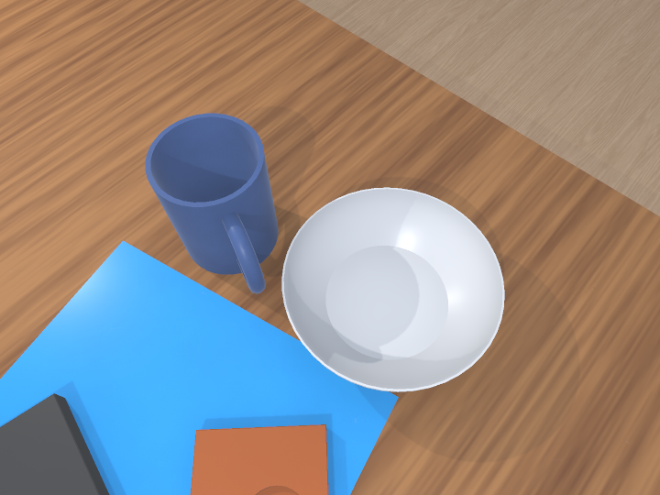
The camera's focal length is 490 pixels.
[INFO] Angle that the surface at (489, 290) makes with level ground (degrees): 60
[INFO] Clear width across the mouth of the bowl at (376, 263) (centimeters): 12.9
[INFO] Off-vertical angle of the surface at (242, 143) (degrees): 0
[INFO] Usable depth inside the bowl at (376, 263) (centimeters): 3.3
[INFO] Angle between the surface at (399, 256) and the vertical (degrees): 90
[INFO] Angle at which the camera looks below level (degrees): 62
